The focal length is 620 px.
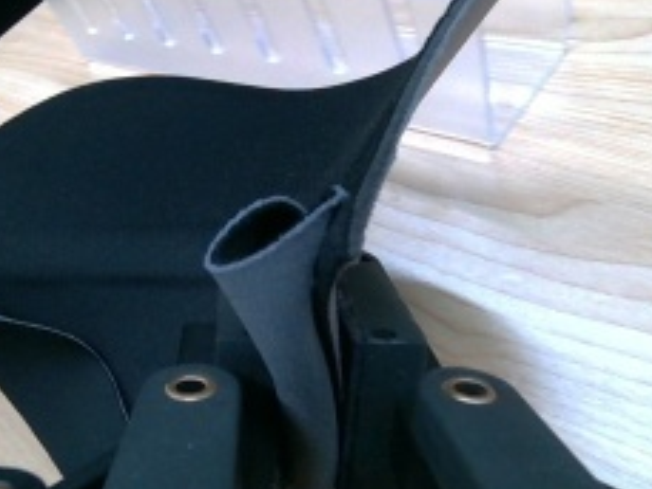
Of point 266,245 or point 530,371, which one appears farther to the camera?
point 530,371

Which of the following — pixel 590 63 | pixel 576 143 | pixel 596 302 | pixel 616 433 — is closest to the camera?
pixel 616 433

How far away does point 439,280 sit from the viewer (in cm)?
22.3

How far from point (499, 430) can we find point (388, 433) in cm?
1.8

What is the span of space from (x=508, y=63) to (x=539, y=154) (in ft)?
0.184

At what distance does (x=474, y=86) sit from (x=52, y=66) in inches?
12.47

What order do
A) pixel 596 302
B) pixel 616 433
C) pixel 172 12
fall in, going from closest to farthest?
pixel 616 433 → pixel 596 302 → pixel 172 12

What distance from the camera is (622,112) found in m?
0.250

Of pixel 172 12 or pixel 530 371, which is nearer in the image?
pixel 530 371

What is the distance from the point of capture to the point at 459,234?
0.233m

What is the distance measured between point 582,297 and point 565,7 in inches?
5.16

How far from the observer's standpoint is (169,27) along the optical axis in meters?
0.324

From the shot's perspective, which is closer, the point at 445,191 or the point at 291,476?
the point at 291,476

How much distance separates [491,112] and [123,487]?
213 mm

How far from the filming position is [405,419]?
80 mm

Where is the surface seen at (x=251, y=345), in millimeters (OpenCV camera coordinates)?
(-10, 14, 83)

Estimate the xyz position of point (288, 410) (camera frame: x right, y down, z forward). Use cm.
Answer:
(-0.5, 2.2, 8.2)

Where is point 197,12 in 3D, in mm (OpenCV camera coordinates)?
(-63, -113, 301)

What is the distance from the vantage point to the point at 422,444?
7.4 centimetres

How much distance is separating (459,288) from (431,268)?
1.3cm

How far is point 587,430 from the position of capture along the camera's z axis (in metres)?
0.180

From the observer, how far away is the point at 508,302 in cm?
21.1

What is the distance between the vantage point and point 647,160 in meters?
0.232
